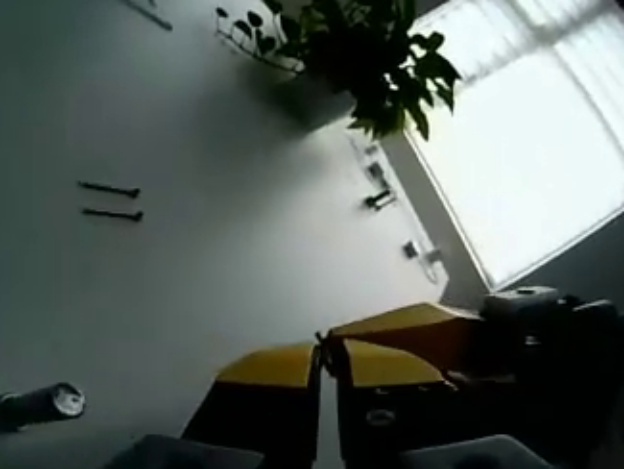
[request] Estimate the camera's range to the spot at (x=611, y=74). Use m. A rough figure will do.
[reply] The spot at (x=611, y=74) sits about 1.94 m away.
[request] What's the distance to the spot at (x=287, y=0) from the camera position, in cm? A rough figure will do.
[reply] 288 cm.
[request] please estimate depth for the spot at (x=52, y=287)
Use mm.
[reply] I'd say 194 mm.
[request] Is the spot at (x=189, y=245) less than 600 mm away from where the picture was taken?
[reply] yes
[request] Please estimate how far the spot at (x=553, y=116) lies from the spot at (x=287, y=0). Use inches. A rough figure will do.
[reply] Close to 87 in.
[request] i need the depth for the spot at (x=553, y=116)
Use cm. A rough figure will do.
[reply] Its depth is about 213 cm.
